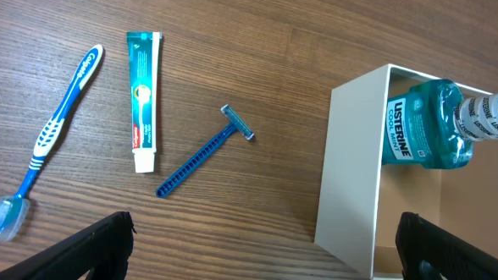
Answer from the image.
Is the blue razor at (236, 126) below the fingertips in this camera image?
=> No.
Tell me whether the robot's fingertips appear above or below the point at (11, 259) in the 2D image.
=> Above.
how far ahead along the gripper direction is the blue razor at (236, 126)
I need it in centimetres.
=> Approximately 19.1 cm.
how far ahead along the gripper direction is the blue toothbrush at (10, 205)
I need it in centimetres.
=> Approximately 10.5 cm.
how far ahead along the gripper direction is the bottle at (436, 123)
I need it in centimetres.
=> Approximately 12.8 cm.
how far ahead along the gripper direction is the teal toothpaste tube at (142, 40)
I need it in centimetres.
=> Approximately 21.8 cm.
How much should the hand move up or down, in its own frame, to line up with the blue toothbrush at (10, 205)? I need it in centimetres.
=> Down: 8.6 cm.
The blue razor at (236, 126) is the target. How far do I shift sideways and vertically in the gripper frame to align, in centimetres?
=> Left: 3.1 cm and down: 5.4 cm.
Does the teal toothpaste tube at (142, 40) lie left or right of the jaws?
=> Left.
